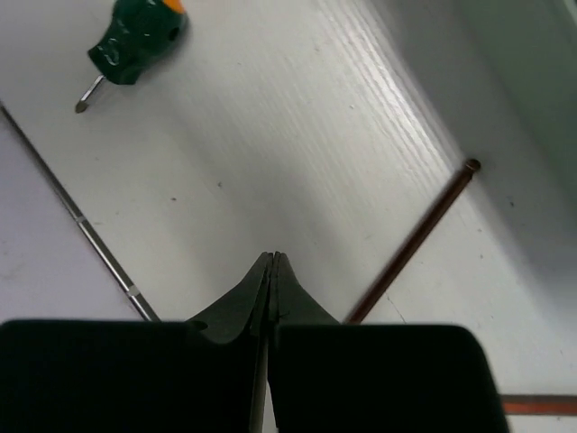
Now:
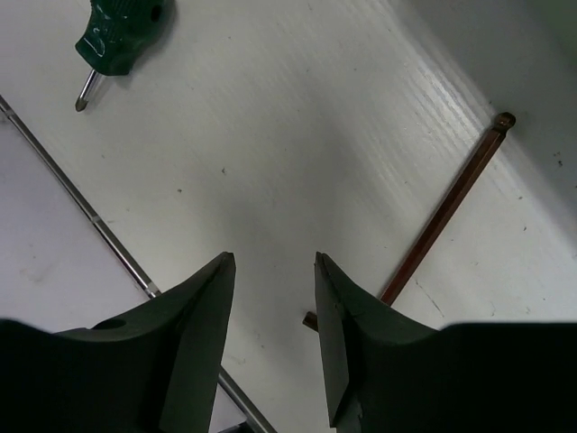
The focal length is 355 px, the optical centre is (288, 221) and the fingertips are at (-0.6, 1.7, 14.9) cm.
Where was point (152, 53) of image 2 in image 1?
[162, 68]
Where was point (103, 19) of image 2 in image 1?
[122, 32]
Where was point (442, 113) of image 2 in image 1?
[422, 153]
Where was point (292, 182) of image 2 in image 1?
[285, 200]
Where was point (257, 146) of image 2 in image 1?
[255, 164]
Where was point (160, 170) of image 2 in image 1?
[155, 178]
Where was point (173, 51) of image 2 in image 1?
[183, 69]
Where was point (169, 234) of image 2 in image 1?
[157, 241]
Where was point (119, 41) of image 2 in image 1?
[133, 54]
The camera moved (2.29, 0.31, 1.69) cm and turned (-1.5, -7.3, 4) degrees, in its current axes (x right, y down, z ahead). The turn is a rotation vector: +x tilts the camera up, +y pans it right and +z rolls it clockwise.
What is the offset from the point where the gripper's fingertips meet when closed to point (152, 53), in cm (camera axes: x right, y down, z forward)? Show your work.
Same point in image 1: (162, 68)
Lens distortion: small
Without the rotation = (162, 68) rotated by (1.5, 7.3, -4) degrees = (200, 70)
Shift in x = 200 - 152 = 48 px
Pixels from centre = 200 - 288 = -88 px
Depth = (focal length * move right - pixels from centre * move ahead) / shift = (355 * 2.29 - (-88) * 1.69) / 48 = (812.95 - (-148.72)) / 48 = 961.67 / 48 = 20.0 cm
Right of the camera ≈ -7.8 cm
Down from the camera ≈ -9.6 cm
Offset = (right, down, depth) - fingertips = (-7.8, -9.6, 20.0) - (-0.6, 1.7, 14.9) = (-7.2, -11.3, 5.1) cm
Would the fingertips close on that exact spot? no
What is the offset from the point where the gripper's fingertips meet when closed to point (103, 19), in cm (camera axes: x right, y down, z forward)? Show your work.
Same point in image 1: (122, 32)
Lens distortion: small
Without the rotation = (122, 32) rotated by (1.5, 7.3, -4) degrees = (160, 40)
Shift in x = 160 - 103 = 57 px
Pixels from centre = 160 - 288 = -128 px
Depth = (focal length * move right - pixels from centre * move ahead) / shift = (355 * 2.29 - (-128) * 1.69) / 57 = (812.95 - (-216.32)) / 57 = 1029.27 / 57 = 18.1 cm
Right of the camera ≈ -9.6 cm
Down from the camera ≈ -10.5 cm
Offset = (right, down, depth) - fingertips = (-9.6, -10.5, 18.1) - (-0.6, 1.7, 14.9) = (-9.0, -12.2, 3.2) cm
Would the fingertips close on that exact spot? no
